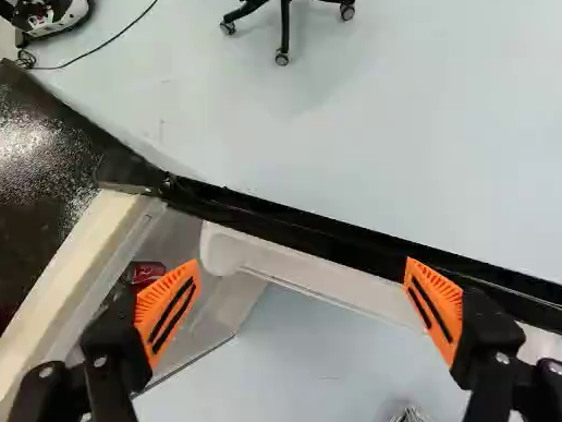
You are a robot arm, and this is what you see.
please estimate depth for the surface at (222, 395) 101.2 centimeters.
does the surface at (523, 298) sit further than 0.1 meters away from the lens Yes.
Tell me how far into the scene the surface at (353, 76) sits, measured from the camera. 115.9 centimeters.
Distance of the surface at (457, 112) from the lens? 100.1 centimeters.
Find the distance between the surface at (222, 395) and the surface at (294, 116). 119.5 centimeters.
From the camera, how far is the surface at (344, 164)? 108.3 centimeters.
